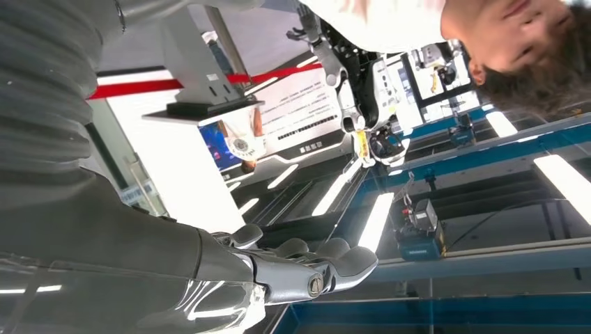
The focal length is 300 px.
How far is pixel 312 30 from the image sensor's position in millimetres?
1748

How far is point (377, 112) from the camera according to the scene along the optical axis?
1852 mm

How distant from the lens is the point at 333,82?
173.0 cm

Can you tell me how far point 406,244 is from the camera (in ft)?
6.946

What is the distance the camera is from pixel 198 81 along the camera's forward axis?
1.247 metres

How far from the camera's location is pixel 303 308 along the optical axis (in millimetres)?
2317

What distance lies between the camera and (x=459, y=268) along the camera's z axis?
2.120 meters

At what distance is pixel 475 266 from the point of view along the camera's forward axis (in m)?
2.068

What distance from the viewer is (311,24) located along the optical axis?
5.745ft
